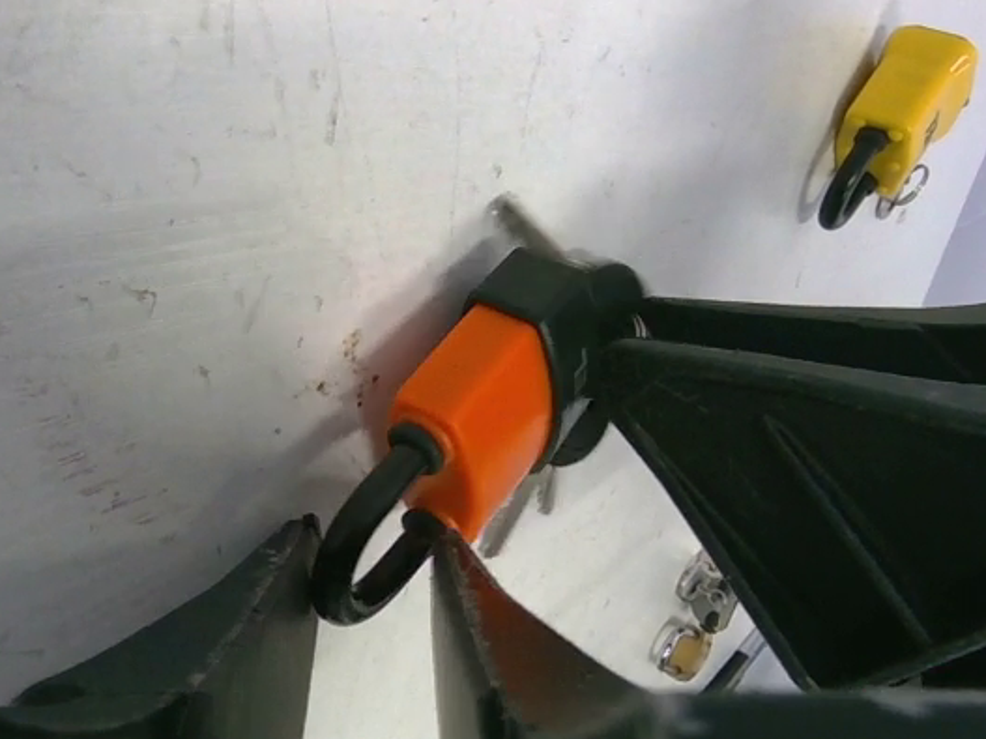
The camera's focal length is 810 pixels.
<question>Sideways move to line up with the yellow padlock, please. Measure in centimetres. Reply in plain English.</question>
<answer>Maybe 17.0 cm to the right.</answer>
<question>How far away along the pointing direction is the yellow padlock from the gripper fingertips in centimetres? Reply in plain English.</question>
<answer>Close to 17.6 cm.</answer>
